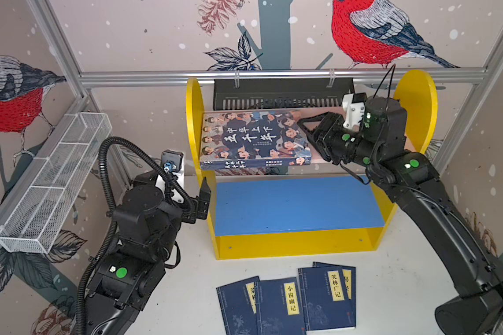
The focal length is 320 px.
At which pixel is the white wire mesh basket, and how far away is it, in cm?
(37, 221), 71.5 cm
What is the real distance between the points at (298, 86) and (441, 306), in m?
0.70
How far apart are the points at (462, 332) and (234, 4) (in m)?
0.88
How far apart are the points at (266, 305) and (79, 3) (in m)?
0.92
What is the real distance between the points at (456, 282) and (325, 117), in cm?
36.9
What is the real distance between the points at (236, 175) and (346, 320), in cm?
67.2
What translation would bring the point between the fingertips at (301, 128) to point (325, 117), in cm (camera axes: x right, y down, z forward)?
3.9, -0.3, -7.6
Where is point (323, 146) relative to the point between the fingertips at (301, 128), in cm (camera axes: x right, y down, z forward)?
3.5, 5.4, -7.7
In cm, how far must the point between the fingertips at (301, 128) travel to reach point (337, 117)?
11.3
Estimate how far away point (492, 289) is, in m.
0.45
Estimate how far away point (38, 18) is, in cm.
79.9
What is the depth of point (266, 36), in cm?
89.0
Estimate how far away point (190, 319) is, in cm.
87.9
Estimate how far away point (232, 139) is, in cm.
70.7
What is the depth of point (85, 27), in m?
0.85
